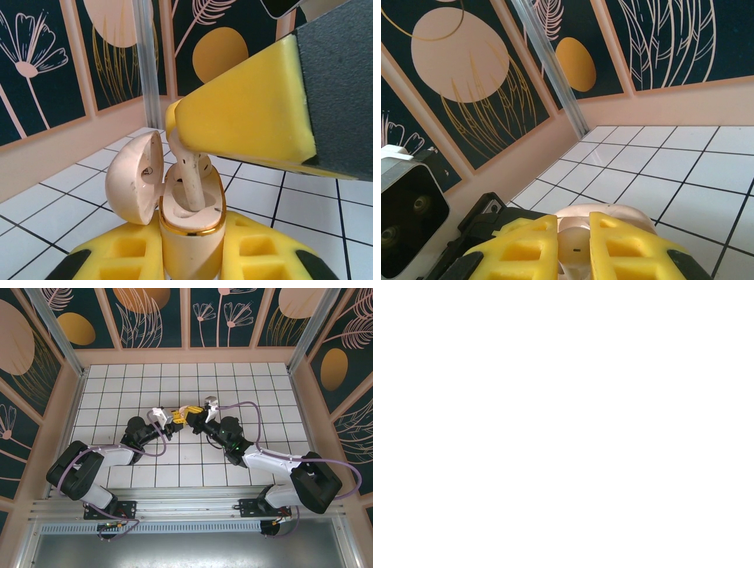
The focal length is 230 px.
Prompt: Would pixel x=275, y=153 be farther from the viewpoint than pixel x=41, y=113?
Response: No

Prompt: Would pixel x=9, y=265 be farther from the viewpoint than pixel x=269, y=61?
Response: Yes

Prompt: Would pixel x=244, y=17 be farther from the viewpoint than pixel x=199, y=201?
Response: Yes

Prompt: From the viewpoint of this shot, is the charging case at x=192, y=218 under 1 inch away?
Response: No

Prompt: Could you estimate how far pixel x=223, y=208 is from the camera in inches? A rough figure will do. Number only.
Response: 3

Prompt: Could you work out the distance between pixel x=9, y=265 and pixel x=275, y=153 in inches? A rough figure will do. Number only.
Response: 17

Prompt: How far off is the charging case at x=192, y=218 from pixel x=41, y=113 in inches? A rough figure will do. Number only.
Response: 22

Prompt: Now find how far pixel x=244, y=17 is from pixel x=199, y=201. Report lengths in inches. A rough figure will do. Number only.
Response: 26

